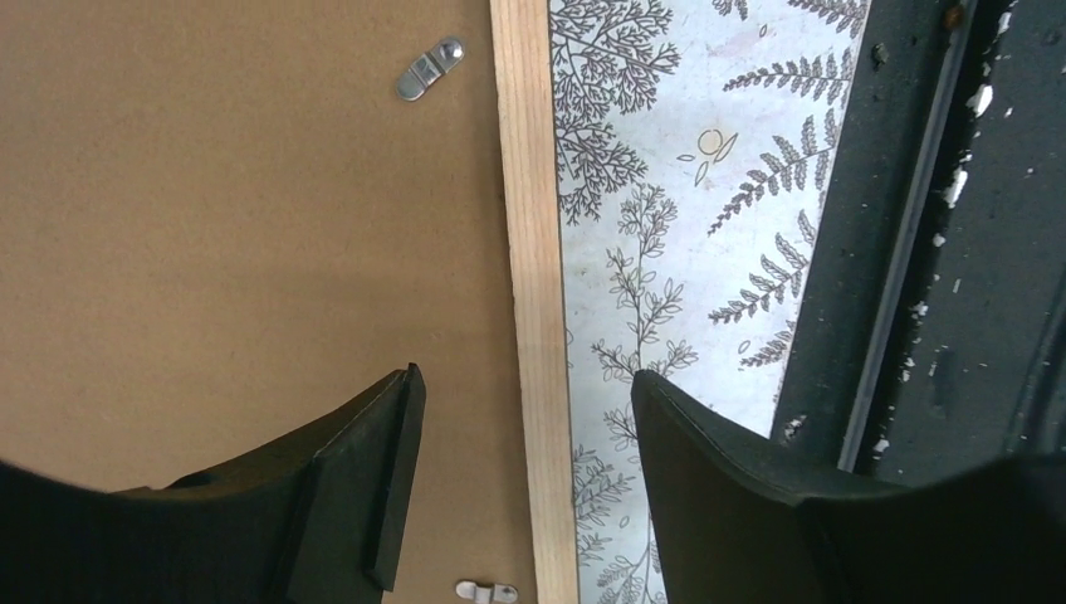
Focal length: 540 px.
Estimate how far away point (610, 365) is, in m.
0.186
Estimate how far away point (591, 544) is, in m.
0.206
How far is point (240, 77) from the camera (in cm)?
15.9
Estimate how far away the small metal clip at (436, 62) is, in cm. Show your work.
True span ≈ 2.3 cm
Edge pixels: (399, 95), (459, 42)
Apparent span = √((459 − 399)² + (95 − 42)²) = 80 px
Distance from the camera = focal length × true span / apparent span = 540 × 2.3 / 80 = 15.5 cm
